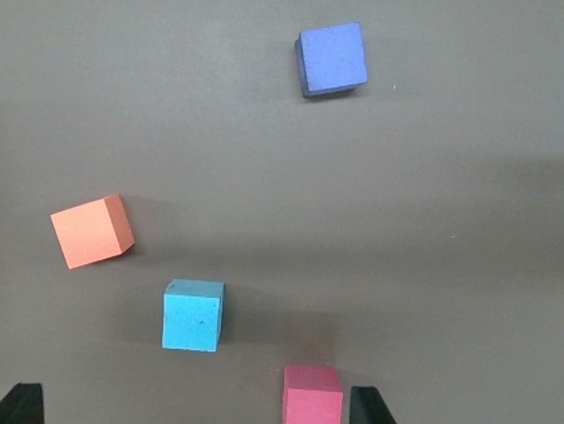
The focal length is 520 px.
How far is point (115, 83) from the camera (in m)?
0.574
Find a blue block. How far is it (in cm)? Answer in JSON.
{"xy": [193, 302], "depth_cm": 53.8}
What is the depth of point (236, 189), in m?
0.585
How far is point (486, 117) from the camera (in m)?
0.564
